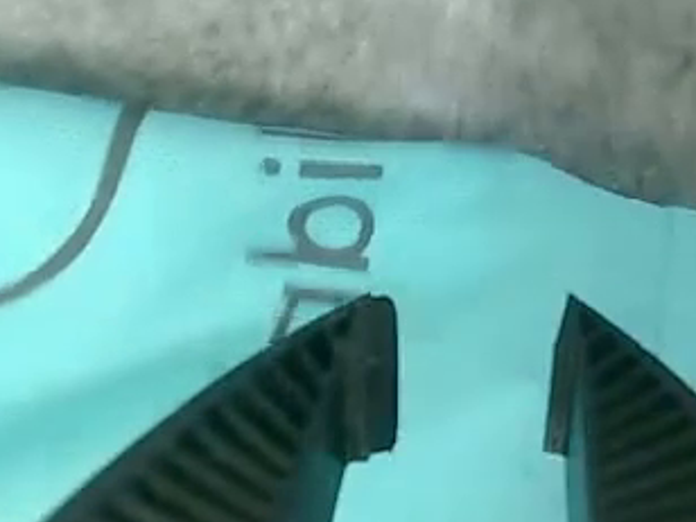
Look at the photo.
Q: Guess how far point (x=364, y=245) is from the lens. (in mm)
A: 150
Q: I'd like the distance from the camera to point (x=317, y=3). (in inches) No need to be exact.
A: 6
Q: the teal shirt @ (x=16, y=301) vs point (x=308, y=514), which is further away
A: teal shirt @ (x=16, y=301)
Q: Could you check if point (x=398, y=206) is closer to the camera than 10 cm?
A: No.
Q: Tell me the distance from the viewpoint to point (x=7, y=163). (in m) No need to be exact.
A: 0.15
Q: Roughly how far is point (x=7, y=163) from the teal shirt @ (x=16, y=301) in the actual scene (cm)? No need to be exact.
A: 2
